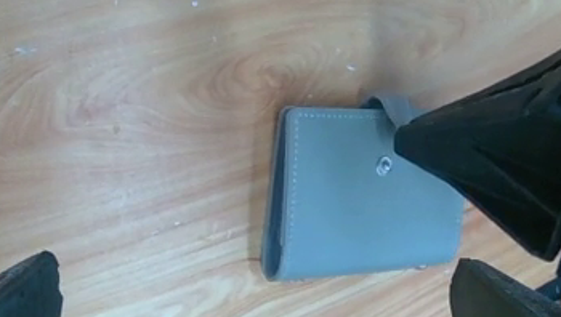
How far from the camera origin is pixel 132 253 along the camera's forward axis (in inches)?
10.82

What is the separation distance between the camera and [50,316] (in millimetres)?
140

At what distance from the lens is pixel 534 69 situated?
0.252 m

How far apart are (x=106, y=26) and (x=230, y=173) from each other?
0.079 meters

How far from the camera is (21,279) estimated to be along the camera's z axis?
0.124 m

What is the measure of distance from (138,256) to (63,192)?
1.63 inches

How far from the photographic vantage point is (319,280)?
12.92 inches

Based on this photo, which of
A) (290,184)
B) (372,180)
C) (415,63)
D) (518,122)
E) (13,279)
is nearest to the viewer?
(13,279)

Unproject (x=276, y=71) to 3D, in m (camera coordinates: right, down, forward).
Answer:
(-0.002, -0.037, 0.299)

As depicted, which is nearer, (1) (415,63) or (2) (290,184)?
(2) (290,184)

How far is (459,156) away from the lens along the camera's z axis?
27.2cm

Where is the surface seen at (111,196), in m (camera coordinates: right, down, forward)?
(-0.066, 0.015, 0.267)

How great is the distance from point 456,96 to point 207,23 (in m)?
0.145

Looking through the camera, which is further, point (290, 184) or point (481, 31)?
point (481, 31)

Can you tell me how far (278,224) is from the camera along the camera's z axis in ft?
0.987

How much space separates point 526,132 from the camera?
0.243 meters

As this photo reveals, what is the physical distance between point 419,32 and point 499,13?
0.185ft

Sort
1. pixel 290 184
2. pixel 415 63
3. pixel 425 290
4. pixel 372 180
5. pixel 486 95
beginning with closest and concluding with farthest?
pixel 486 95
pixel 290 184
pixel 372 180
pixel 415 63
pixel 425 290

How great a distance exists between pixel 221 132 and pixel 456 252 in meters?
0.144

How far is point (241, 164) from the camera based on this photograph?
11.67 inches

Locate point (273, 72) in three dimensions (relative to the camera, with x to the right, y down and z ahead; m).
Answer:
(-0.003, -0.036, 0.298)

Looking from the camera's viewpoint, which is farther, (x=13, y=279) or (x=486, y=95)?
(x=486, y=95)
